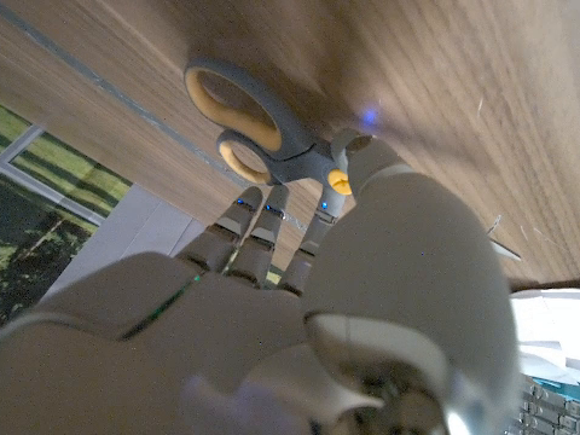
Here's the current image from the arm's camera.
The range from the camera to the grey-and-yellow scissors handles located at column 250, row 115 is 167 millimeters.
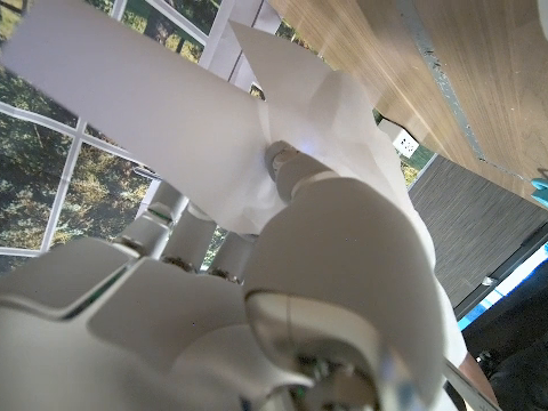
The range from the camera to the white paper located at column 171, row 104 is 113 millimeters.
